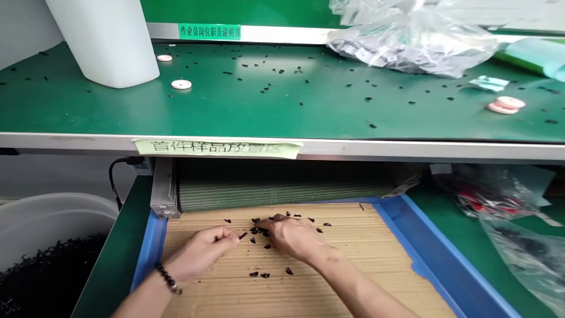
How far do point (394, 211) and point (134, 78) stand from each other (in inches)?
25.03

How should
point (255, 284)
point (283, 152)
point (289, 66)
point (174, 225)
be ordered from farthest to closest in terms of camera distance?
point (174, 225), point (255, 284), point (289, 66), point (283, 152)

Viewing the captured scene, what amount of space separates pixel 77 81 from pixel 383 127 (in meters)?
0.27

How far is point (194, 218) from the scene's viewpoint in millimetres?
453

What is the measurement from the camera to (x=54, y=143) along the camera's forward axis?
10.3 centimetres

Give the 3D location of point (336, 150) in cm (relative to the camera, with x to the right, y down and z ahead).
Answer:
(3.5, -0.8, 16.1)

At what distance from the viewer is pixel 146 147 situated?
0.12m

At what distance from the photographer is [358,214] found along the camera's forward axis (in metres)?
0.58

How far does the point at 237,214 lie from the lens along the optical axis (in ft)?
1.62

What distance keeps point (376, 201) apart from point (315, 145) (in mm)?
539

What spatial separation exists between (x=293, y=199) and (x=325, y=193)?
0.215 feet

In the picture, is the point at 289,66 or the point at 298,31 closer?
the point at 289,66

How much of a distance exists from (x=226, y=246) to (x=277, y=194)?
14.8 centimetres

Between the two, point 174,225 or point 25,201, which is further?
point 25,201

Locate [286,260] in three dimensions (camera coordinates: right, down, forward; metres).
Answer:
(0.005, 0.265, 0.443)

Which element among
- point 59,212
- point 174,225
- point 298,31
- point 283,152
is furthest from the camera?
point 59,212

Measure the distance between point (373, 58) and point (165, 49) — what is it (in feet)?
0.94

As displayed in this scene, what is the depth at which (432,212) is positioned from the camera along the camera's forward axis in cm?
70.2

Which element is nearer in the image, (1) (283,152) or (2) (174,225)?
(1) (283,152)

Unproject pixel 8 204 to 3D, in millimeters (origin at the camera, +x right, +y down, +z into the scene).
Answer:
(-895, 207, 500)

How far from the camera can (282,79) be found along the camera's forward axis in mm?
233

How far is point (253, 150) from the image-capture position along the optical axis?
0.15 m

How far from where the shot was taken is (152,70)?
0.574 feet
